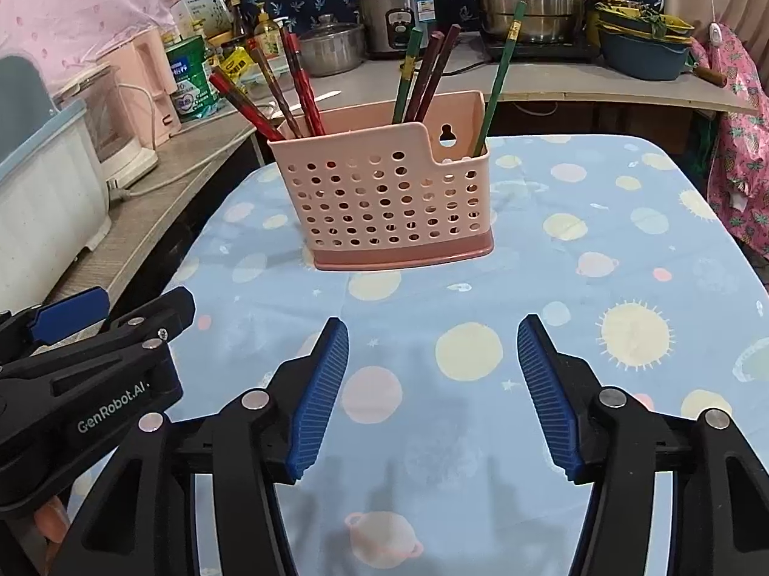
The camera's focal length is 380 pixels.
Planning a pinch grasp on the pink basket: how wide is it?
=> 7.0 in
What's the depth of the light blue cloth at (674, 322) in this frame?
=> 10.5 in
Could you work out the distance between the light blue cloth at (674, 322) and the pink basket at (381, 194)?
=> 10.9 in
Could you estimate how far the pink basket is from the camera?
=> 12.5 in
